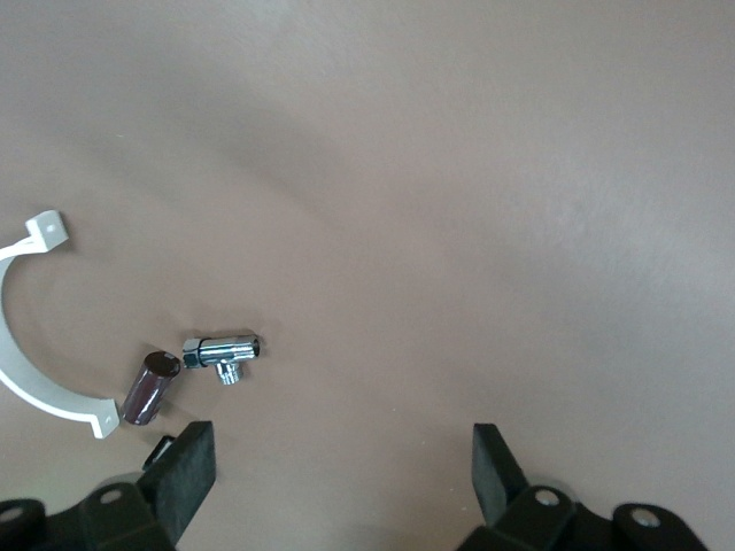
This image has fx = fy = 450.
Relative to the gripper, the white curved clip at pixel (21, 378) is on the left.
If you compare the dark cylinder at pixel (162, 366) and the metal fitting at pixel (225, 352), the one nearest the gripper jaws is the metal fitting.
The white curved clip at pixel (21, 378) lies ahead of the gripper tips, along the gripper axis, by 22 cm.
